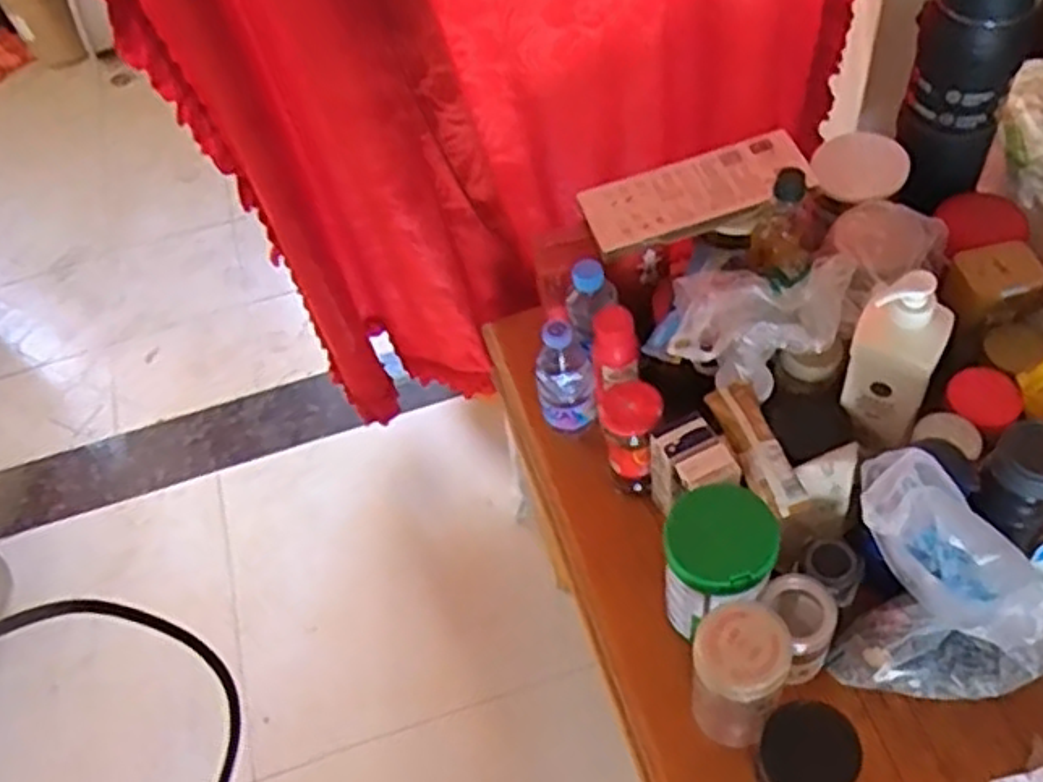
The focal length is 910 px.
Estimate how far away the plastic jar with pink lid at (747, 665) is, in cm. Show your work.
Edges: (741, 601), (741, 748)
Actual span ≈ 13.3 cm
Span in the image = 748 − 601 = 147 px
Depth = focal length × actual span ÷ span in the image = 910 × 13.3 ÷ 147 = 82.3 cm
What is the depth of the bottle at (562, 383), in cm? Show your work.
Edges: (558, 318), (571, 434)
Actual span ≈ 13.2 cm
Span in the image = √((571 − 558)² + (434 − 318)²) = 117 px
Depth = focal length × actual span ÷ span in the image = 910 × 13.2 ÷ 117 = 102.7 cm
